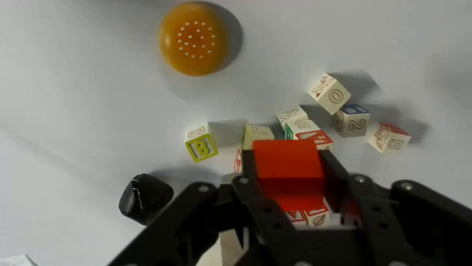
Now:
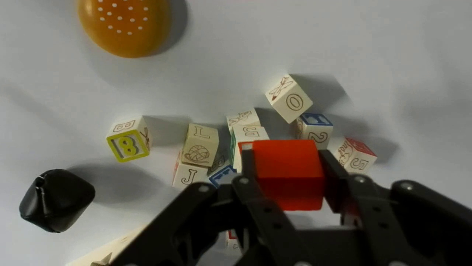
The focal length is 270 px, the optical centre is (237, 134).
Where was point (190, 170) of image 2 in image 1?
hidden
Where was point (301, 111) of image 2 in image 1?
[341, 103]
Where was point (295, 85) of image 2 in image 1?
[336, 82]
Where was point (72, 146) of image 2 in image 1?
[152, 153]
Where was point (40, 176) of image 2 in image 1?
[134, 179]
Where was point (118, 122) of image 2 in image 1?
[190, 129]
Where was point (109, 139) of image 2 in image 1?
[187, 143]
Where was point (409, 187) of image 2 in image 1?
on the gripper
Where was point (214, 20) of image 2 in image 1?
[263, 37]
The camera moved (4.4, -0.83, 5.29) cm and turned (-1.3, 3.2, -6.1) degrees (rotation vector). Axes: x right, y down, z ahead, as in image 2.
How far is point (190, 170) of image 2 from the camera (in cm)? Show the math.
In image 1: hidden, so can't triangulate
Depth ≈ 27.8 cm
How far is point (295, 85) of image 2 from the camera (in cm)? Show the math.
In image 1: (336, 82)
Lens distortion: small
Corrected for the turn = (336, 82) rotated by (1.3, -3.2, 6.1) degrees = (325, 87)
Parallax in x = 325 - 295 = 30 px
Pixels from centre = 325 - 237 = 88 px
Depth = (focal length × move right - pixels from centre × move ahead) / parallax = (270 × 4.4 - 88 × 5.29) / 30 = (1188 - 465.52) / 30 = 722.48 / 30 = 24.1 cm
